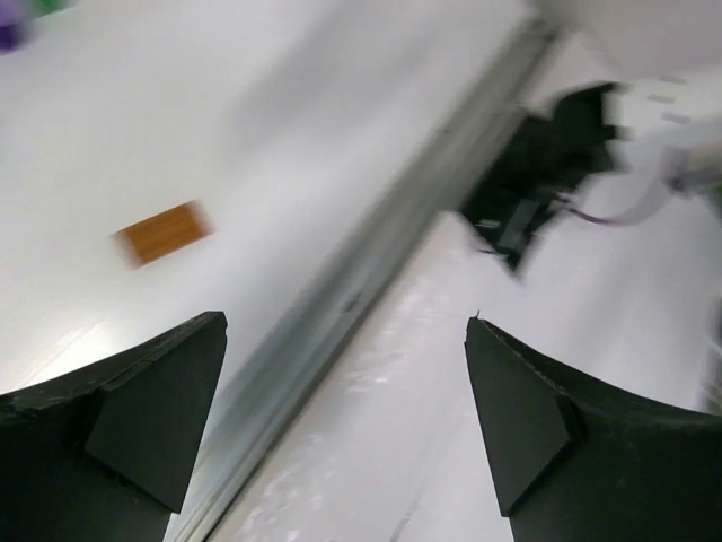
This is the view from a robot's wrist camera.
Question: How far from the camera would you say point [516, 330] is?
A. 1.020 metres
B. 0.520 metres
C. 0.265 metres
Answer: B

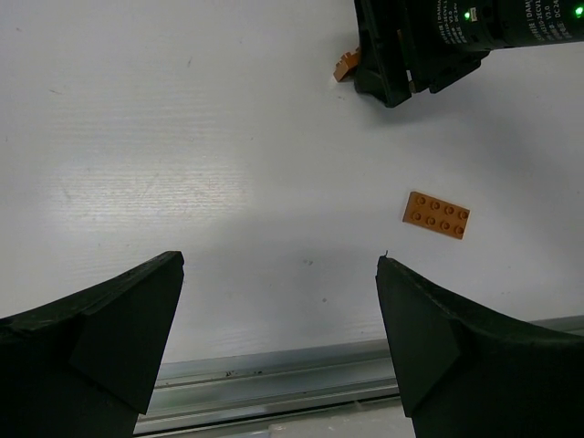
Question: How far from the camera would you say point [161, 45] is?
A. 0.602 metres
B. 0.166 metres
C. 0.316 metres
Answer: C

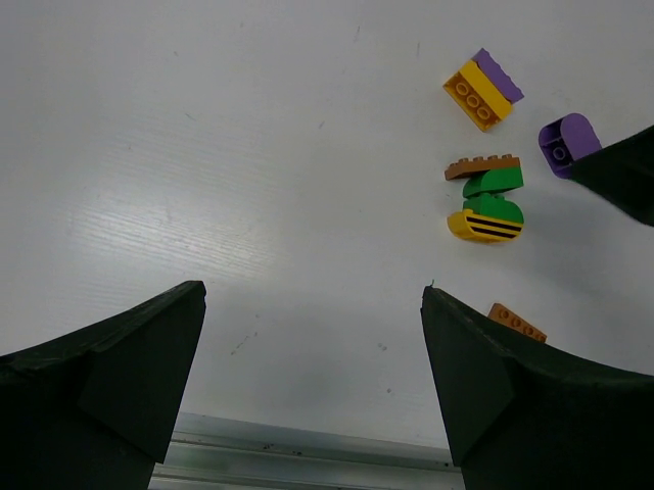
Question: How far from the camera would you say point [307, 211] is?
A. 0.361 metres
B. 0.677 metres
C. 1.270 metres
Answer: A

